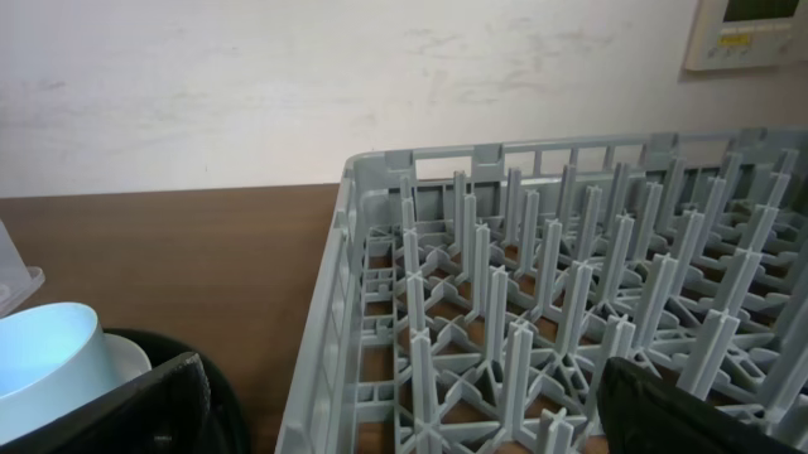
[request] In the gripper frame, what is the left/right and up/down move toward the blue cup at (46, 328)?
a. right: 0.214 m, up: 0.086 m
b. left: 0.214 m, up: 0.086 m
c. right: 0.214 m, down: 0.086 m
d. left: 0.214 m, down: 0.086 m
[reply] d
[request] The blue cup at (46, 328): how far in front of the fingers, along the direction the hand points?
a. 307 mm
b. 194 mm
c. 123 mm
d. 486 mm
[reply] c
